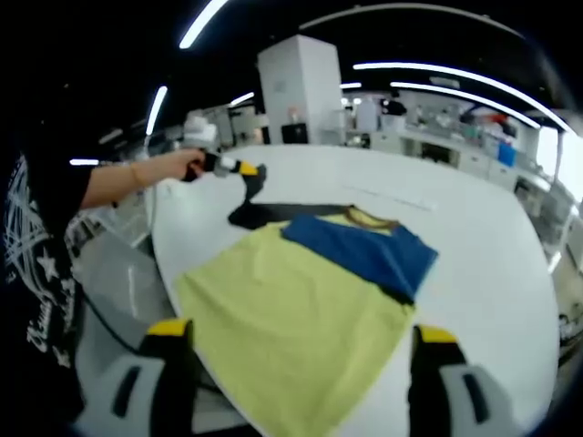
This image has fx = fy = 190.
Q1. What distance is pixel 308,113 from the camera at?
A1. 241.9 centimeters

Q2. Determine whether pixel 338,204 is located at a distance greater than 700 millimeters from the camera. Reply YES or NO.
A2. NO

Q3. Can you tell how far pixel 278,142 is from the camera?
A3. 301.1 centimeters

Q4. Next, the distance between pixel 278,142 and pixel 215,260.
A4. 311.6 centimeters

